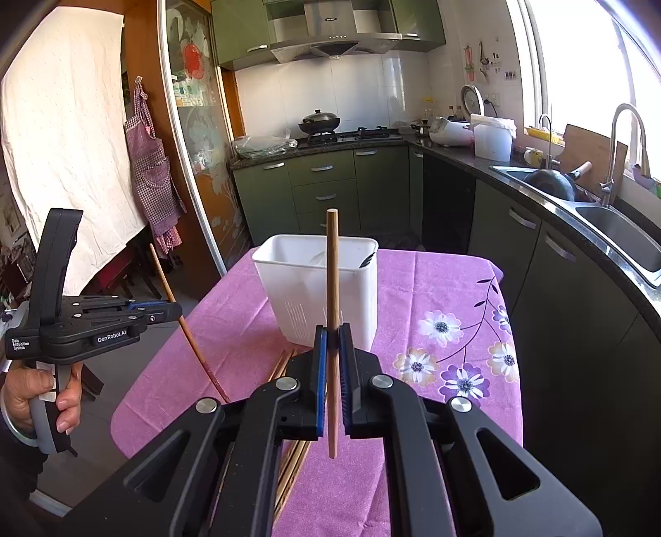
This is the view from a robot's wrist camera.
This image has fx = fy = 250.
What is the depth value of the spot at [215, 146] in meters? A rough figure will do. 1.5 m.
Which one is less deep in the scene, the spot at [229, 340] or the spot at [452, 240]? The spot at [229, 340].
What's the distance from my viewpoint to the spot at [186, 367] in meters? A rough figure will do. 0.4 m.
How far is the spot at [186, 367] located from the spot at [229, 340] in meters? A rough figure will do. 0.1 m.
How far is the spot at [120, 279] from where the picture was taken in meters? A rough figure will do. 1.4 m.
